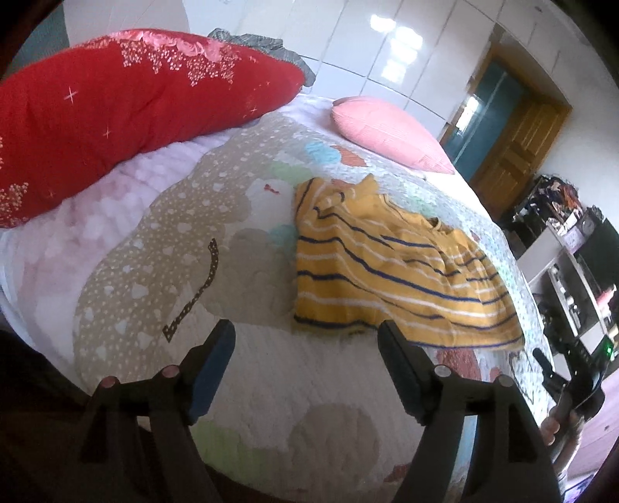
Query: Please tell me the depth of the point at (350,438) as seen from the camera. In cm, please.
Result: 15.1
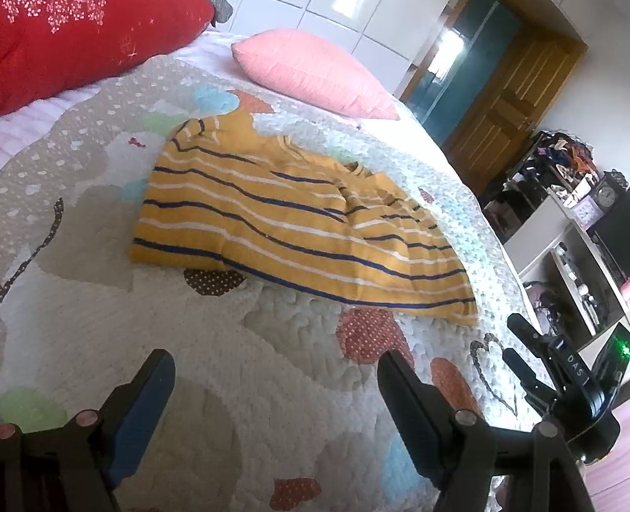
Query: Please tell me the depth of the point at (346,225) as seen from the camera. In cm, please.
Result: 31.0
